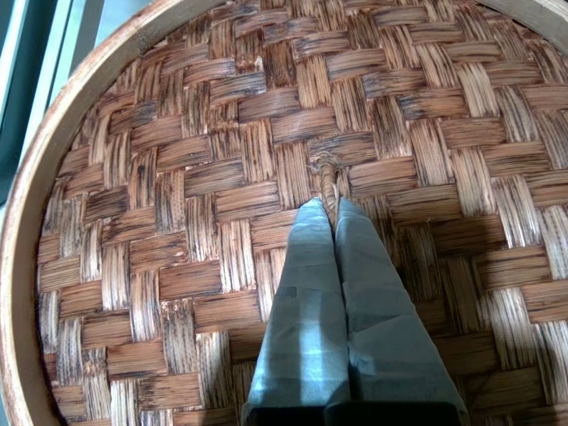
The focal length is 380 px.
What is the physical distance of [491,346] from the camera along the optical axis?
0.136 m

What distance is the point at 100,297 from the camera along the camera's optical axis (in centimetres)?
17.4

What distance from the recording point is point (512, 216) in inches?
5.88

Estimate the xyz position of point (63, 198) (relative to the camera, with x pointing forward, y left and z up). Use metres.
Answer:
(0.186, 0.106, 0.007)

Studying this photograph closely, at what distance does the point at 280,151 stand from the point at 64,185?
0.105 metres

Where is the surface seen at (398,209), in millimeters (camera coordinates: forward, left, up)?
(158, -48, 1)

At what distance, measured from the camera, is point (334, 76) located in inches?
7.23

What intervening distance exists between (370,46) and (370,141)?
0.052 metres

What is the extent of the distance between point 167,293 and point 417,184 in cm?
11.7

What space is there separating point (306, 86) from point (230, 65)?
0.042 m

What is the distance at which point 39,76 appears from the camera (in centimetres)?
43.1

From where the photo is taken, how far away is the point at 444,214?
154 mm

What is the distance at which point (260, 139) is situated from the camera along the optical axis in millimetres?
181

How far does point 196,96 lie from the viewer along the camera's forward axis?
0.633 feet

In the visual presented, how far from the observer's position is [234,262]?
166mm

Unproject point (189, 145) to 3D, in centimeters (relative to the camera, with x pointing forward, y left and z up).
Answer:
(18.6, 4.6, 3.2)

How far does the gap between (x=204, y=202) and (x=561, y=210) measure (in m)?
0.150
